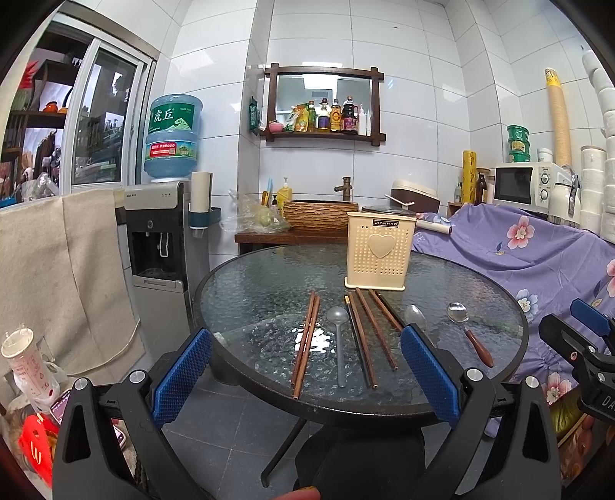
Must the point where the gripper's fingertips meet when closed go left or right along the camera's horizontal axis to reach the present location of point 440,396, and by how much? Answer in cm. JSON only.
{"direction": "right", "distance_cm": 4.9}

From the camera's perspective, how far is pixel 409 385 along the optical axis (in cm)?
22.1

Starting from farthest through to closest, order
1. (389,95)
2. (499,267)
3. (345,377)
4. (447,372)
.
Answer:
1. (389,95)
2. (499,267)
3. (345,377)
4. (447,372)

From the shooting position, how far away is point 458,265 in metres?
0.67

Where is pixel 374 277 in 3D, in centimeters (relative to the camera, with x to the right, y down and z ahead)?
(14.2, 4.0, 48.2)

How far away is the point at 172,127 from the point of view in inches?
29.63

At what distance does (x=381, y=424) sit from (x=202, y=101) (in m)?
1.36

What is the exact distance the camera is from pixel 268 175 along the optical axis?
4.613 feet

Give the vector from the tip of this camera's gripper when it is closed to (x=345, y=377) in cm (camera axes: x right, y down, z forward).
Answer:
(4.3, 10.0, 11.1)

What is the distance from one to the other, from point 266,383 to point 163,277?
879 mm

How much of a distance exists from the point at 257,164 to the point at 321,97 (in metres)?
0.61

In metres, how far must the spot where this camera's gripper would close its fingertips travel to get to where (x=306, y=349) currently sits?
0.18

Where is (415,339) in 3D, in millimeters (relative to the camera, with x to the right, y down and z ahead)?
(48, 36, 93)

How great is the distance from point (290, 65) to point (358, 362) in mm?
1696

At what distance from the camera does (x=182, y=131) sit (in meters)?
0.79

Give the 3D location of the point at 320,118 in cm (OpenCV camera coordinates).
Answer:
(7.6, -82.5, 121.2)

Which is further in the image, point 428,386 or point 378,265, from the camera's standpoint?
point 378,265

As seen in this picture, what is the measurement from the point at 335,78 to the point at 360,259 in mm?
1389

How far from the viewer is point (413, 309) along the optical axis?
35.1 centimetres

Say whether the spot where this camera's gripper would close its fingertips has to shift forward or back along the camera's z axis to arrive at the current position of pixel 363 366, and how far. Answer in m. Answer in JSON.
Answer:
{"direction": "forward", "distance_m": 0.130}

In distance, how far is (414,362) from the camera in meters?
0.09

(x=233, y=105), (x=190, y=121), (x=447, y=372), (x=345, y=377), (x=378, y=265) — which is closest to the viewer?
(x=447, y=372)

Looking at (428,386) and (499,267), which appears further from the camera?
(499,267)

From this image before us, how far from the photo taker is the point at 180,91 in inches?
35.41

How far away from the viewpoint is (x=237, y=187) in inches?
41.23

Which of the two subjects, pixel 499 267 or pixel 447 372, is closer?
pixel 447 372

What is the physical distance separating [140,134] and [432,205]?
1.62 meters
